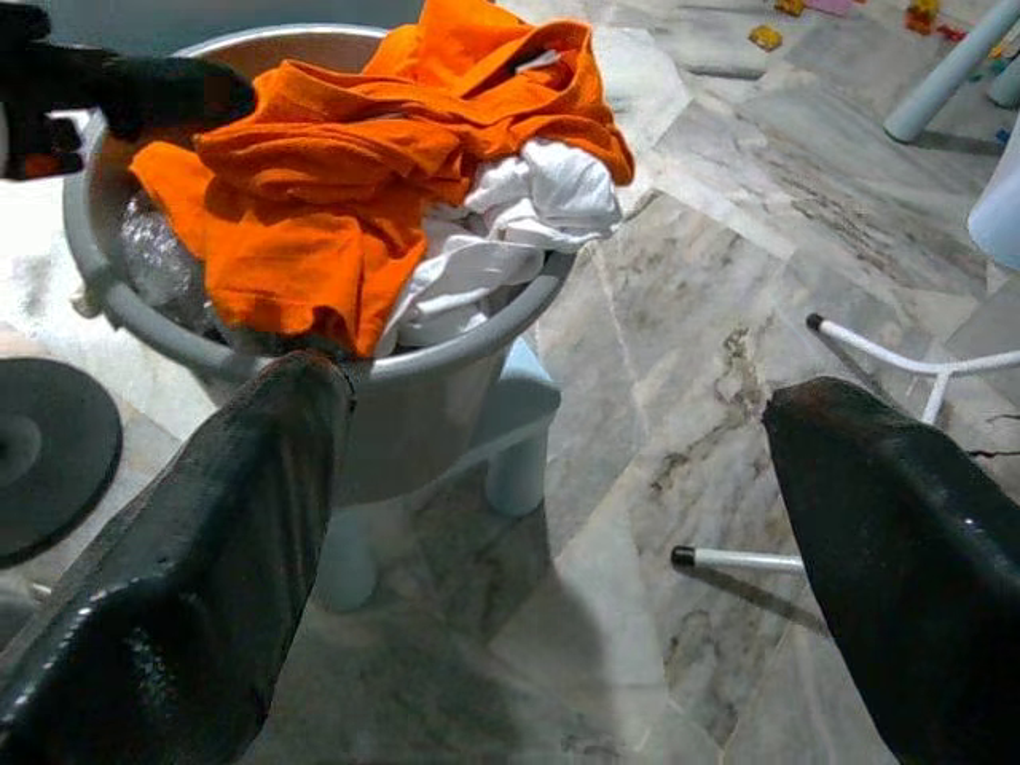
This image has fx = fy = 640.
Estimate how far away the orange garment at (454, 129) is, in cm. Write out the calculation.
True span ≈ 28.4 cm
Edge pixels: (206, 283), (590, 46)
Span in the image = √((590 - 206)² + (283 - 46)²) = 451 px
Distance = focal length · true span / span in the image = 640 · 28.4 / 451 = 40.3 cm
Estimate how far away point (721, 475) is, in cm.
96.9
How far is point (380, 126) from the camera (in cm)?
37.3
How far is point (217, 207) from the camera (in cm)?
38.3
